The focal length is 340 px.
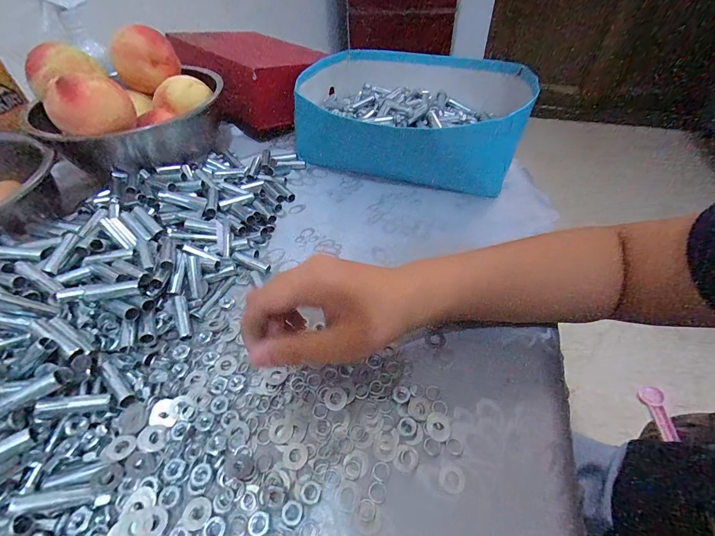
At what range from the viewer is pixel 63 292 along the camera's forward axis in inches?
10.87

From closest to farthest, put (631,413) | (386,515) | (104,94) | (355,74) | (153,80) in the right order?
(386,515) → (104,94) → (153,80) → (355,74) → (631,413)

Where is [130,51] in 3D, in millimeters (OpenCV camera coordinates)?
(-285, -272, 431)

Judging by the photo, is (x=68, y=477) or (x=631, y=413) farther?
(x=631, y=413)

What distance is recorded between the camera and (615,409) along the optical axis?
3.119 feet

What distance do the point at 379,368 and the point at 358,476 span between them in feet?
0.242

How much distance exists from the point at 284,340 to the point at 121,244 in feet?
0.714

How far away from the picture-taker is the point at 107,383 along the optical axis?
0.823 ft

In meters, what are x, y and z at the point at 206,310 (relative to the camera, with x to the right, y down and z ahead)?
(-0.136, 0.038, 0.309)

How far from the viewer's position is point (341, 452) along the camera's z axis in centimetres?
23.0

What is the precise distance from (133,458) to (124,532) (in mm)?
39

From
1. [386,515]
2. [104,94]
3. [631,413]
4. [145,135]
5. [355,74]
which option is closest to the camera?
[386,515]

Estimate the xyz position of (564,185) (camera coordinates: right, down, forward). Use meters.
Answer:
(0.280, -0.111, 0.465)

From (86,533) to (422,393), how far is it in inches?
8.68

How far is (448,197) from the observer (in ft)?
1.404

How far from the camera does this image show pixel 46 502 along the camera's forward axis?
0.201 m

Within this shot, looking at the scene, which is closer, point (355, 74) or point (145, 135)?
point (145, 135)

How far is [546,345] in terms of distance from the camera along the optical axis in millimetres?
284

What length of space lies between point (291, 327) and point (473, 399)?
146 millimetres

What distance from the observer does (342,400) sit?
0.251m

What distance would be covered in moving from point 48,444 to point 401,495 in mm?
231

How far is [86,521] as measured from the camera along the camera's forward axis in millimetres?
201

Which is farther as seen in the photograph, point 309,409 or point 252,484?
point 309,409
